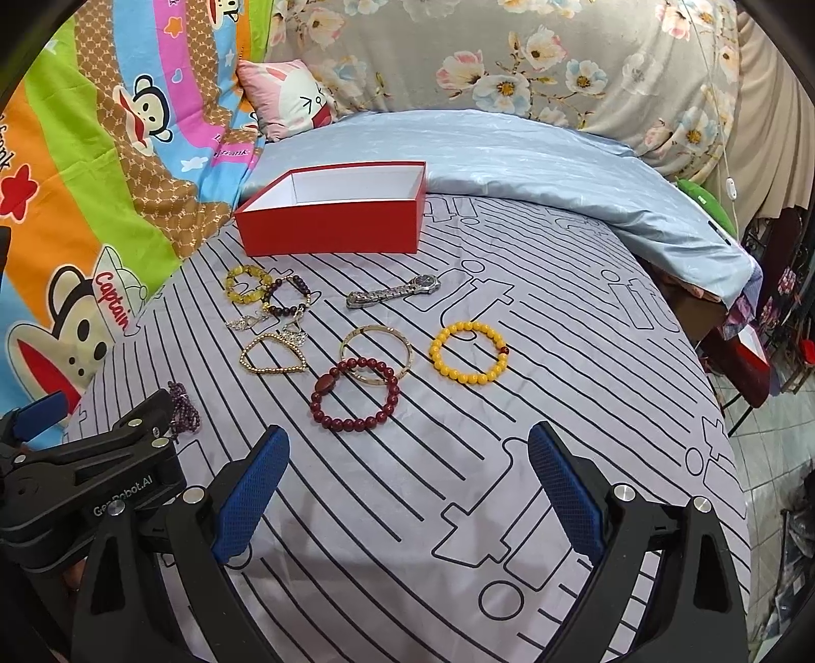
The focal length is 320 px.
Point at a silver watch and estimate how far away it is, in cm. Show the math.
Location: (395, 292)
Endpoints: (345, 301), (439, 281)
Apparent span = √((439 - 345)² + (301 - 281)²) = 96 px
Real span ≈ 9.3 cm
Distance from the camera = focal length · real span / apparent span = 320 · 9.3 / 96 = 31.0 cm
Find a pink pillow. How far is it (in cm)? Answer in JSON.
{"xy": [288, 97], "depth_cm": 75.9}
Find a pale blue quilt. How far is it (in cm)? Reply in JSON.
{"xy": [510, 158], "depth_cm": 58.3}
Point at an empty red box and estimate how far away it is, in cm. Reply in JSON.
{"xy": [331, 232], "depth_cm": 34.0}
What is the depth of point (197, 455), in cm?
18.7
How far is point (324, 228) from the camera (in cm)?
33.6
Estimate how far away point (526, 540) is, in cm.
15.0
